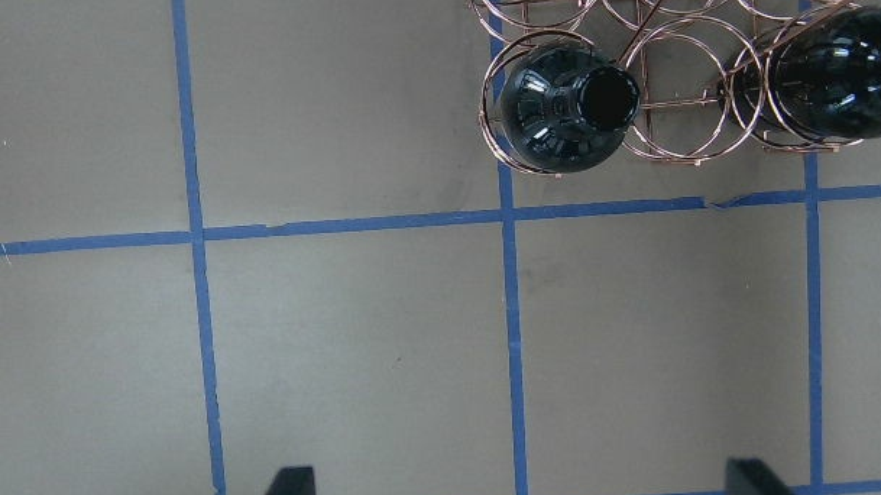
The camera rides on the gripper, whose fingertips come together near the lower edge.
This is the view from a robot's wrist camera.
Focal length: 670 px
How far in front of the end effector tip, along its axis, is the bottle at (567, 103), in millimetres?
142 millimetres
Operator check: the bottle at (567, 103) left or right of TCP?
right
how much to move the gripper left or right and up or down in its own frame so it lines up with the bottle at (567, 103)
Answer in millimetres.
right by 32 millimetres and up by 101 millimetres
